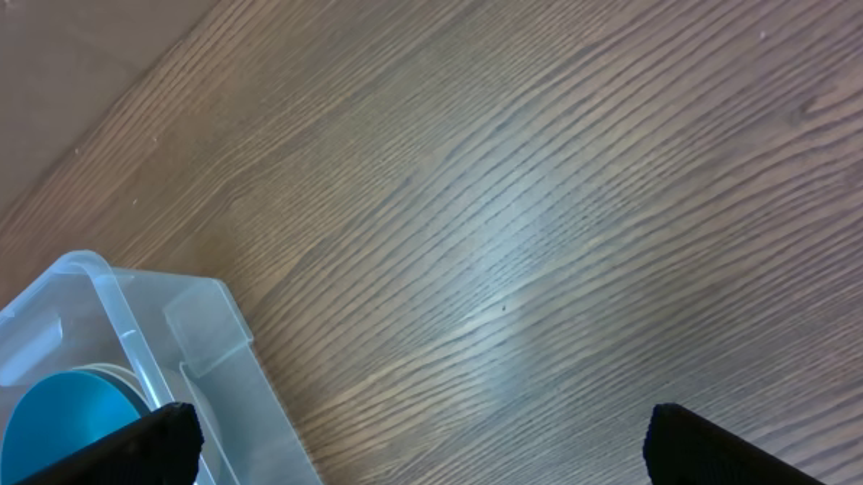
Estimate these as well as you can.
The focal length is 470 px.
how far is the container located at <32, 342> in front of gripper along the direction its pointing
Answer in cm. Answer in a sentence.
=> The forward offset of the container located at <32, 342> from the gripper's fingertips along the tool axis is 23.3 cm.
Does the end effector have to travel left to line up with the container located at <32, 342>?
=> yep
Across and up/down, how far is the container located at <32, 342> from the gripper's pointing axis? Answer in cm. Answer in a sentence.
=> To center the container located at <32, 342> on the tool axis, the gripper moves 30.5 cm to the left and 14.2 cm down.
